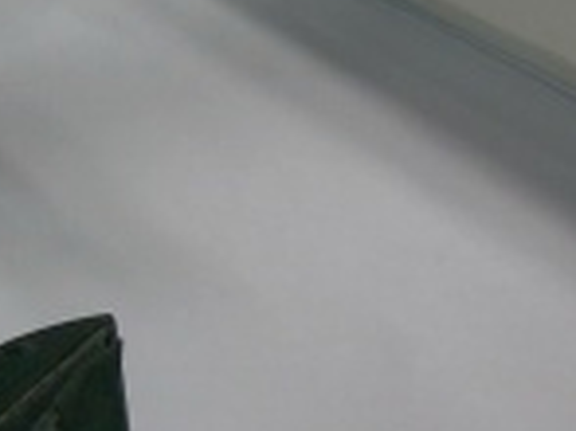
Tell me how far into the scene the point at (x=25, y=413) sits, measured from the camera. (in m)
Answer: The camera is 0.075 m from the point at (x=25, y=413).
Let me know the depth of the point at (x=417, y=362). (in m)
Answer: I'd estimate 0.226 m.
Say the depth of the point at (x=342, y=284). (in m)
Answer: I'd estimate 0.251 m.
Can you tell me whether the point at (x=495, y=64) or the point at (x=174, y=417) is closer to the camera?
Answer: The point at (x=174, y=417), by the look of it.
